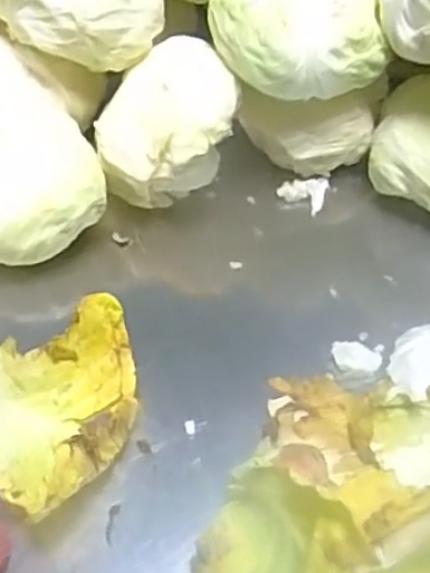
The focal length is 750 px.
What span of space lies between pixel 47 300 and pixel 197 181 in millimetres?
172

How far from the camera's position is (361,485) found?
51.1 cm

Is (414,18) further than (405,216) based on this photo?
No

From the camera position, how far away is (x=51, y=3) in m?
0.614

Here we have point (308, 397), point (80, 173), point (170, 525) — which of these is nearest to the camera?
point (170, 525)

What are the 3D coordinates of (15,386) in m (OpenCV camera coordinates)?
(-0.151, 0.076, 0.572)

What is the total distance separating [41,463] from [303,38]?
37.5cm

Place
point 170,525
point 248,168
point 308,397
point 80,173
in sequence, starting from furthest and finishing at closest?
point 248,168, point 80,173, point 308,397, point 170,525

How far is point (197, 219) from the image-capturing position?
27.43 inches

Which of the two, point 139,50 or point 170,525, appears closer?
point 170,525

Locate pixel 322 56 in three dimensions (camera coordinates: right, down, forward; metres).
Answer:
(0.084, -0.180, 0.586)

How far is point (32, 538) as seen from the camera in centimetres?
51.7

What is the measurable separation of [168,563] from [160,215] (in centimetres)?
32.4

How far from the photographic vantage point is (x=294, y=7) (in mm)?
585

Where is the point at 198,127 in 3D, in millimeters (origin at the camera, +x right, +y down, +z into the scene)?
(-13, -128, 607)

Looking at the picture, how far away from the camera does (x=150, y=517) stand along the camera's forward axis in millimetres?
509

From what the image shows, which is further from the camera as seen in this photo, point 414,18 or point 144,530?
point 414,18

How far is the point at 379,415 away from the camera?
540 millimetres

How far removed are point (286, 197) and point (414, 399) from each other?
245 millimetres

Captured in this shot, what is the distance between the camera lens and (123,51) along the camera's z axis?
653 mm

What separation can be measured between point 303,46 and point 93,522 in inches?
15.23

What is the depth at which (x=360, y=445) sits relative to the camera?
1.711 feet

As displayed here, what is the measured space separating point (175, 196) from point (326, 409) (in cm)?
24.1
